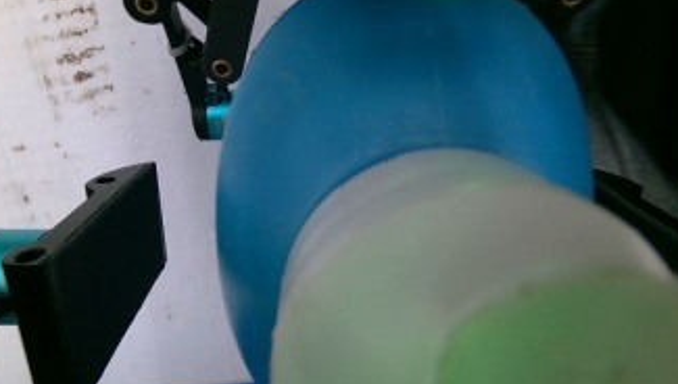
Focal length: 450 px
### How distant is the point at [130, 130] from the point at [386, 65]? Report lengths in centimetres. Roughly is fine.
22 cm

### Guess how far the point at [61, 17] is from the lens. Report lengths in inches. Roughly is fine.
9 in

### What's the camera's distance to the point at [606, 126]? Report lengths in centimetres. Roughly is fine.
38 cm

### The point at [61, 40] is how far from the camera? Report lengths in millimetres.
241 mm

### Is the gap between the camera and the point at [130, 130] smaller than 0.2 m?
No

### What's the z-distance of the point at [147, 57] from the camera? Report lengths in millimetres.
246 mm

